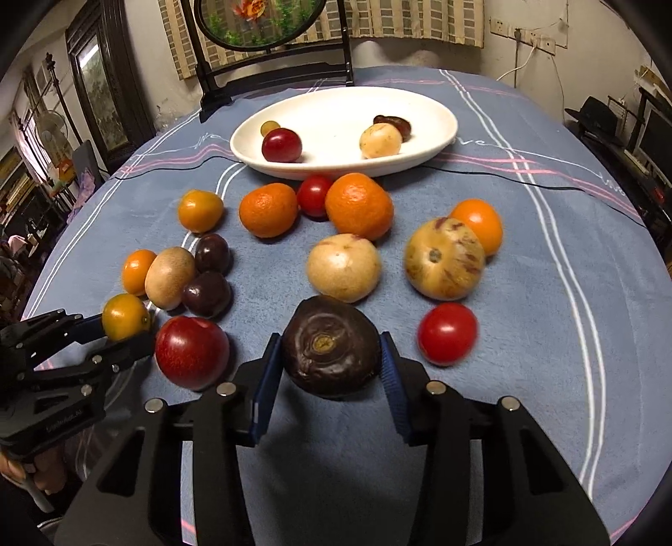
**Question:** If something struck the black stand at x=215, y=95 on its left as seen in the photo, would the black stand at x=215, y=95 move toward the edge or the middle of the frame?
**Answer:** The middle.

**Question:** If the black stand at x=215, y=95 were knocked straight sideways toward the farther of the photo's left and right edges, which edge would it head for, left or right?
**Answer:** Right.

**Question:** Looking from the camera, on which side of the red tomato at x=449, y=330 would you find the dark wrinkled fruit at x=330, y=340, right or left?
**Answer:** Left.

